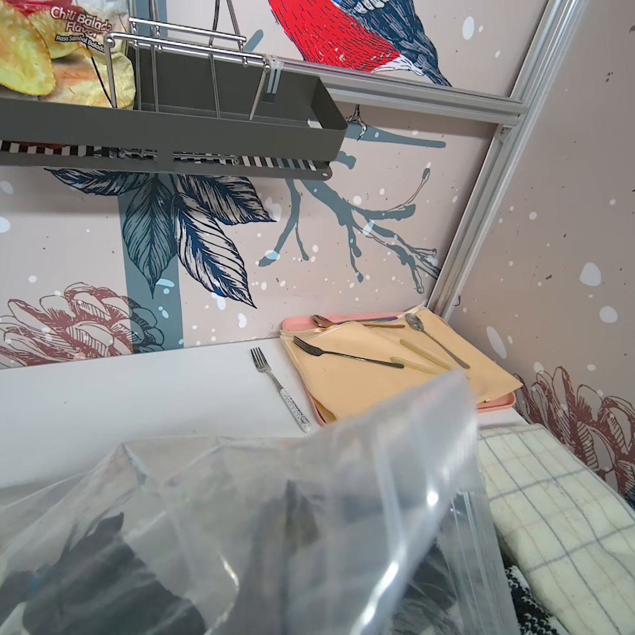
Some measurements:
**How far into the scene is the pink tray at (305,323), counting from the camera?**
72.9 centimetres

